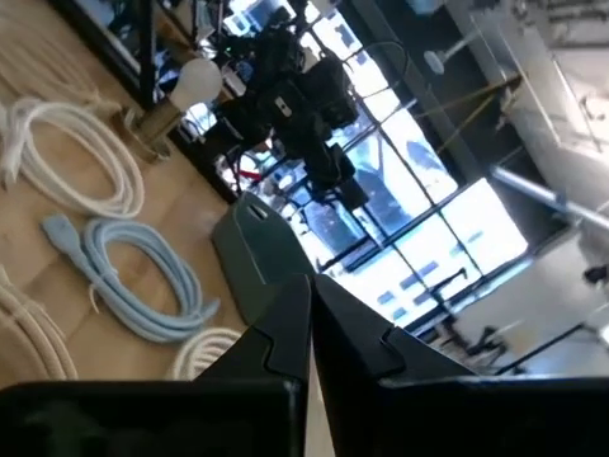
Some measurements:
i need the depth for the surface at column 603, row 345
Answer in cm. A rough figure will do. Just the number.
381
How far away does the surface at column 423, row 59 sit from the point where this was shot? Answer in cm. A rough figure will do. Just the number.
393
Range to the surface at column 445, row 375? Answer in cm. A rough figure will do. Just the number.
6
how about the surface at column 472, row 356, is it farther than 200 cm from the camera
yes
